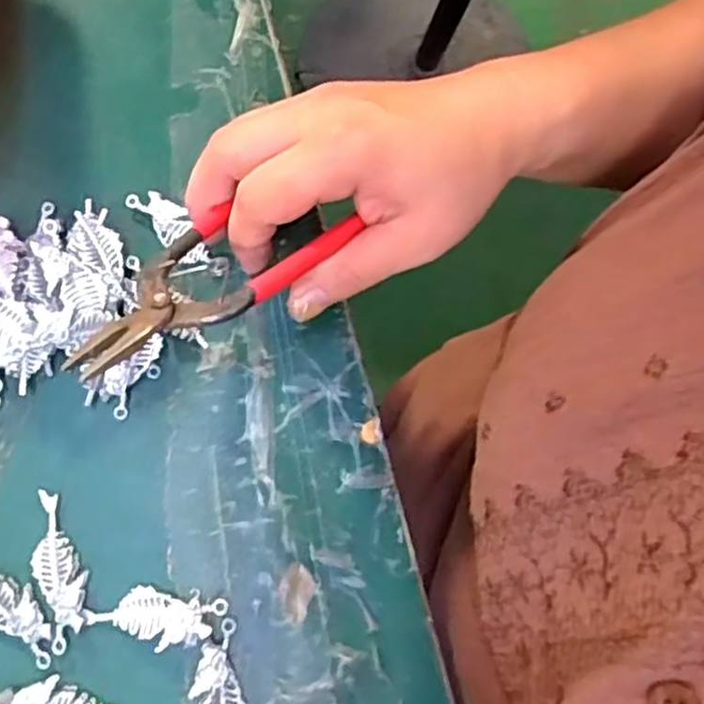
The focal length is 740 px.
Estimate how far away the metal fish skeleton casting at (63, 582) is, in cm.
28.7
